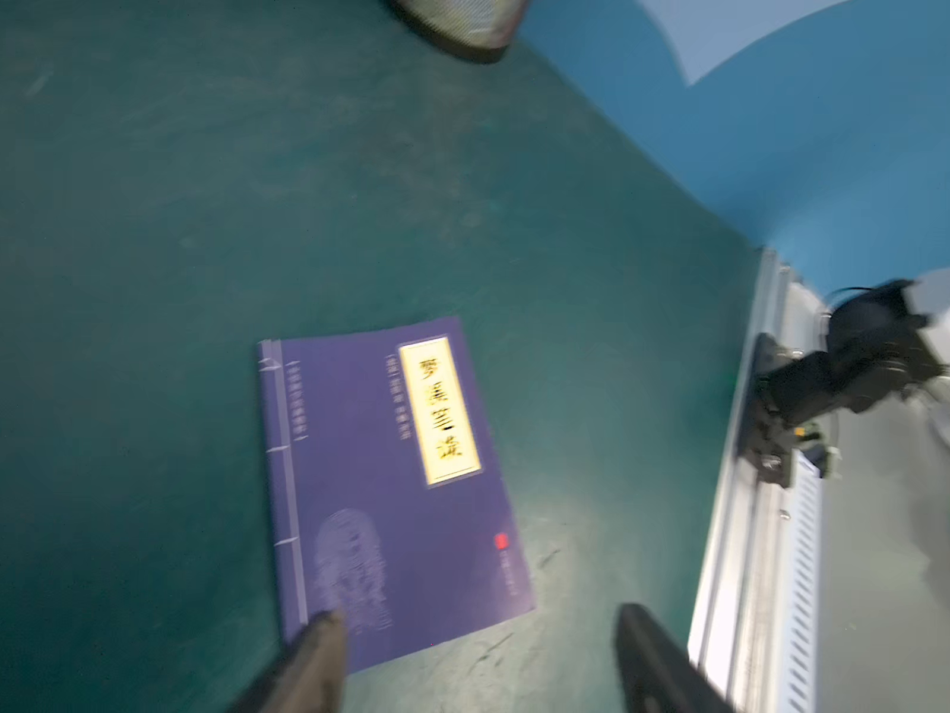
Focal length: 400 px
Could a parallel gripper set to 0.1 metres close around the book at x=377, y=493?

no

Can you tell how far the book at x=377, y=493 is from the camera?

23.3 centimetres

